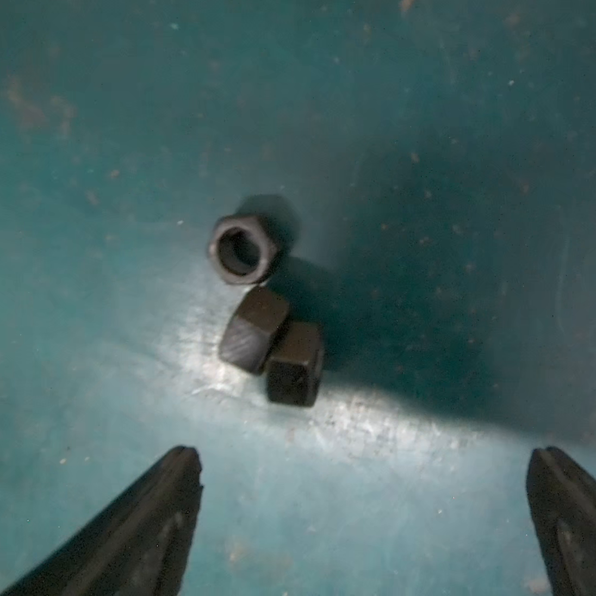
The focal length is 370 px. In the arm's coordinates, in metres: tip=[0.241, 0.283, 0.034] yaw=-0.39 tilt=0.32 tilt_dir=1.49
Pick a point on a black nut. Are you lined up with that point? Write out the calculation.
Black nut: pixel (242, 248)
Spot straight below the gripper: (362, 424)
Gap right in the image ~ -0.034 m
Gap up in the image ~ 0.052 m
Image right, in the arm's axes = (cos(yaw), sin(yaw)) = (cos(-0.39), sin(-0.39)) = (0.925, -0.380)
Image up, in the arm's axes = (-sin(yaw), cos(yaw)) = (0.380, 0.925)
Move = gap right * image right + gap up * image up = -0.034 * (0.925, -0.380) + 0.052 * (0.380, 0.925) = (-0.012, 0.061) m
Target = tip + move = (0.241, 0.283) + (-0.012, 0.061) = (0.229, 0.344) m
Distance to move = sqrt((-0.012)**2 + 0.061**2) = 0.062 m
Lined up (within 0.02 m)? 0.062 >= 0.02, so no
